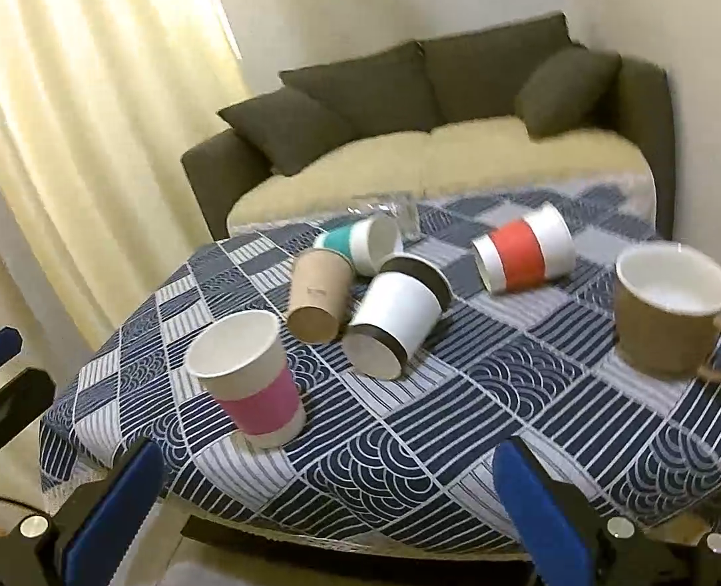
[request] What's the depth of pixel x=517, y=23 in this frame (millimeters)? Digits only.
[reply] 1079
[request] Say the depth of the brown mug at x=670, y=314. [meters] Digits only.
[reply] 0.215
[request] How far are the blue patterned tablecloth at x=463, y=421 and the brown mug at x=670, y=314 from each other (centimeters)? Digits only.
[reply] 16.5
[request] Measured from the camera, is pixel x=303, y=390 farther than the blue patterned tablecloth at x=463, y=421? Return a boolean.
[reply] true
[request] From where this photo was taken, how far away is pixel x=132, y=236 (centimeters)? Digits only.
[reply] 111.4
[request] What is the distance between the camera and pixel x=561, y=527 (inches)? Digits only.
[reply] 2.7
